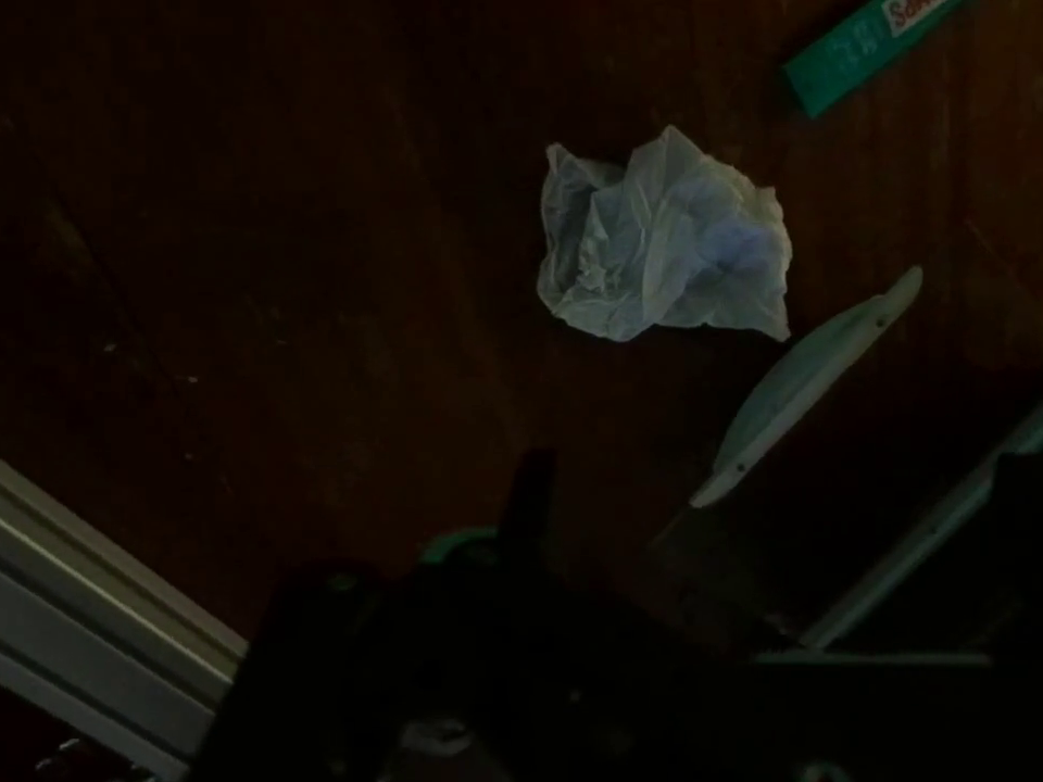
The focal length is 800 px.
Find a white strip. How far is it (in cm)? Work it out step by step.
Pixel: (800, 375)
Opposite edges: (778, 360), (818, 399)
Size in pixels = √((818 - 778)² + (399 - 360)²) = 56 px
Real size ≈ 3.4 cm
Distance from the camera = focal length × real size / size in pixels = 800 × 3.4 / 56 = 48.6 cm
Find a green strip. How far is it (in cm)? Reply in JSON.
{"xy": [865, 54], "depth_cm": 42.4}
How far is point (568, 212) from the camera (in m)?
0.430
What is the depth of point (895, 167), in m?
0.470
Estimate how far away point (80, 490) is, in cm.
44.2
